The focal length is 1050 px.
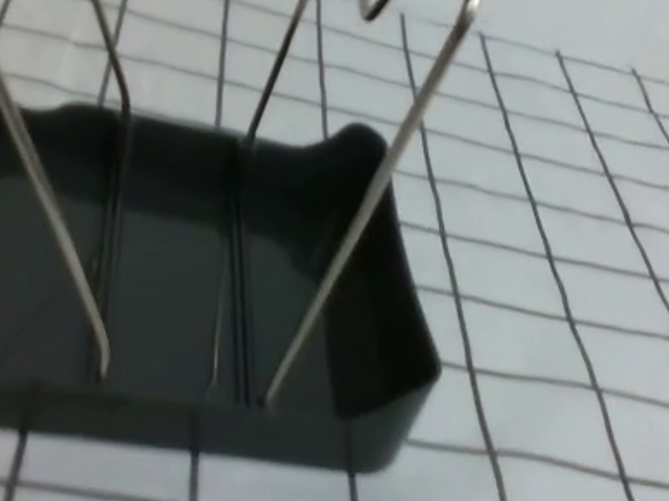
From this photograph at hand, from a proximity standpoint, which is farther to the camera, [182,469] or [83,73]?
[83,73]

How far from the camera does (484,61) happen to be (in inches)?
22.40

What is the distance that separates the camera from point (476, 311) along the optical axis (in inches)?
15.73

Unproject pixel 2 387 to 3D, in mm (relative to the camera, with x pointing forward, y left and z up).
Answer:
(275, 87, -36)

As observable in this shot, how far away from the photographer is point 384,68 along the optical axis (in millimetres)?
526

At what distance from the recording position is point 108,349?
29.9 cm

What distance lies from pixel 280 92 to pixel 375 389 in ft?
0.597

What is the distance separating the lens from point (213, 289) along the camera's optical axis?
363mm

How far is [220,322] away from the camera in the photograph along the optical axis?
13.82 inches

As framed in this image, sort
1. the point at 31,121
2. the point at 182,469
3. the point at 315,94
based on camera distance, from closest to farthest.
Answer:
the point at 182,469
the point at 31,121
the point at 315,94

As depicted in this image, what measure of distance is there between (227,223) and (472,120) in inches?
6.71

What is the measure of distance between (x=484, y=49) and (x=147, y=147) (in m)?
0.251

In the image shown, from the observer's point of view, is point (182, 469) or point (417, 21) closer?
point (182, 469)

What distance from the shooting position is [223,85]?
47.1cm

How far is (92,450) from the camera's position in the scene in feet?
0.956

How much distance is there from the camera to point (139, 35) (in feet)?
1.574

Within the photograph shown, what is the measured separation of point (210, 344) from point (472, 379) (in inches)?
3.73

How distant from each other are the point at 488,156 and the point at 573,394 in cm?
15.0

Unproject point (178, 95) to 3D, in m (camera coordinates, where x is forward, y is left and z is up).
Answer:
(0.452, 0.066, 0.066)

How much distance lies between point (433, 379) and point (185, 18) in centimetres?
26.0

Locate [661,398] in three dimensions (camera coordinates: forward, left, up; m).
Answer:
(0.394, -0.123, -0.056)

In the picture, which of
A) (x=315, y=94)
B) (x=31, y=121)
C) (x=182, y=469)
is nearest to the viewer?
(x=182, y=469)

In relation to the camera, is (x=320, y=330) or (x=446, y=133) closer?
(x=320, y=330)
